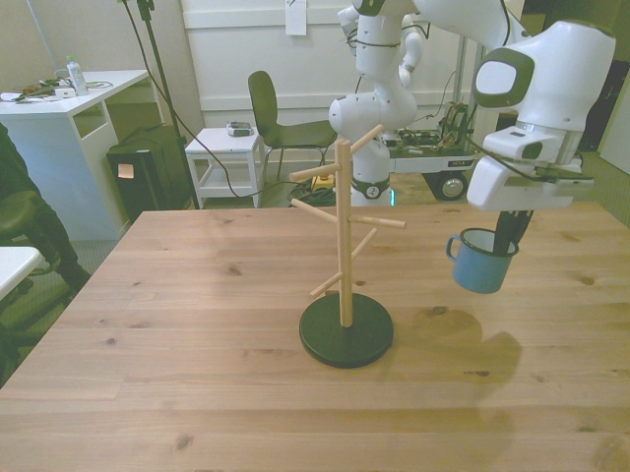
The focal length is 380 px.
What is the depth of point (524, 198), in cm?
56.9
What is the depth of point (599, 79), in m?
0.486
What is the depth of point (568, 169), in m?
0.577
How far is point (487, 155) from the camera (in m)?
0.549
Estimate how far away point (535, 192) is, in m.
0.573
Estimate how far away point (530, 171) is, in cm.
54.5
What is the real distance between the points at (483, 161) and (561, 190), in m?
0.153
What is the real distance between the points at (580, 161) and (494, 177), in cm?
19.1
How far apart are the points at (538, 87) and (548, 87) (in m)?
0.014
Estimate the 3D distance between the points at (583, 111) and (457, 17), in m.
0.294
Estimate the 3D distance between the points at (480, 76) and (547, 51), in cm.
9.5
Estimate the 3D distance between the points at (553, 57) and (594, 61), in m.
0.045
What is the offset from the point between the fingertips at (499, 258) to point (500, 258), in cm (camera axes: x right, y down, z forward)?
-0.4, -0.1, -1.3
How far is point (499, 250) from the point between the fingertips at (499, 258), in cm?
2.1
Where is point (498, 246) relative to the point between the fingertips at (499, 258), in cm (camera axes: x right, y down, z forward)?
-0.8, -2.0, -1.4
